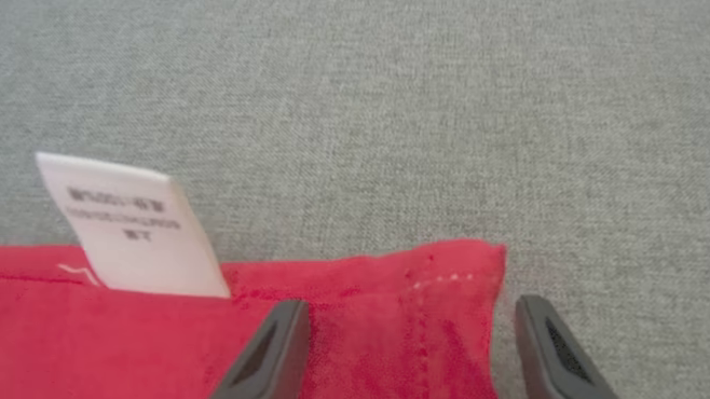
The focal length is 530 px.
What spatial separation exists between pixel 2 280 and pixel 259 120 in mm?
76

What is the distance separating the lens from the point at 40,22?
221 mm

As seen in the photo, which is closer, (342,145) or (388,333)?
(388,333)

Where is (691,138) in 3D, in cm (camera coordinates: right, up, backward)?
(8.9, 1.7, -13.4)

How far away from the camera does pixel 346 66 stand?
0.567 feet

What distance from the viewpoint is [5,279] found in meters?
0.136

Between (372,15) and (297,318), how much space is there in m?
0.122

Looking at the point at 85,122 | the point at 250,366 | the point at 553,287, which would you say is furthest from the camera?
the point at 85,122

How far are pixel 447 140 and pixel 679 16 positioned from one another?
93 millimetres

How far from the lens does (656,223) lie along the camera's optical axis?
0.118 meters

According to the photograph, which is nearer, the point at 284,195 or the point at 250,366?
the point at 250,366

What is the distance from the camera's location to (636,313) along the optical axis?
0.105 metres

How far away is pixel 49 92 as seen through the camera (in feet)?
0.616

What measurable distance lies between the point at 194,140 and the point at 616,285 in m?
0.118

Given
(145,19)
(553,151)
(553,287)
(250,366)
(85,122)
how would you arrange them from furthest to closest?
(145,19), (85,122), (553,151), (553,287), (250,366)

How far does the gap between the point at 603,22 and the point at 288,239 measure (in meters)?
0.123

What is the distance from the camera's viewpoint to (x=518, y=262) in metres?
0.118

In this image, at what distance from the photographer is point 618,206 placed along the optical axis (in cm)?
12.3

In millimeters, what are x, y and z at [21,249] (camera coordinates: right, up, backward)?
(-82, -13, -141)

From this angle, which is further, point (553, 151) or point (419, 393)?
point (553, 151)

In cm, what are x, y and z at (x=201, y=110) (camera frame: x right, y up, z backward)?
(-4.4, 2.5, -16.9)

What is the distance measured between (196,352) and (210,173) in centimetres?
5.3

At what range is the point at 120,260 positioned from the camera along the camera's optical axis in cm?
11.7
